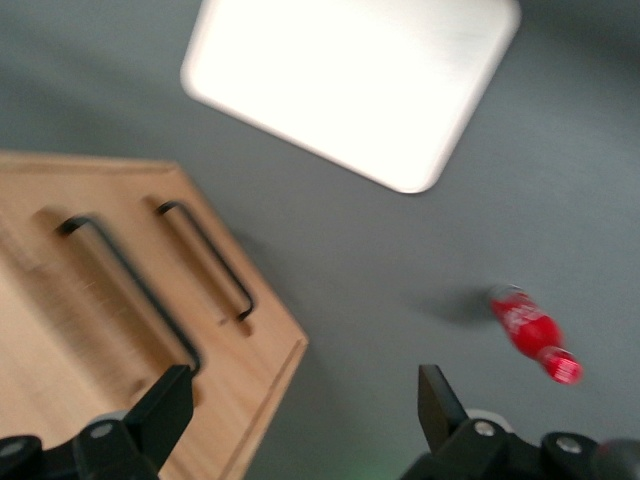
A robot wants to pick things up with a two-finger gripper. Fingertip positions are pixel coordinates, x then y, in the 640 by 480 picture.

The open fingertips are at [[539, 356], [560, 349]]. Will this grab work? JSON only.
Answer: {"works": false, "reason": "too_narrow"}

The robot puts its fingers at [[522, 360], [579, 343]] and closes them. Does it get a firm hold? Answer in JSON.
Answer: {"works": true}

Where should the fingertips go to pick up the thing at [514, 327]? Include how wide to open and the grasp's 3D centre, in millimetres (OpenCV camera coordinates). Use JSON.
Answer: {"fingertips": [[526, 361], [577, 346]], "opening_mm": 51, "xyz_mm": [233, 117, 392]}

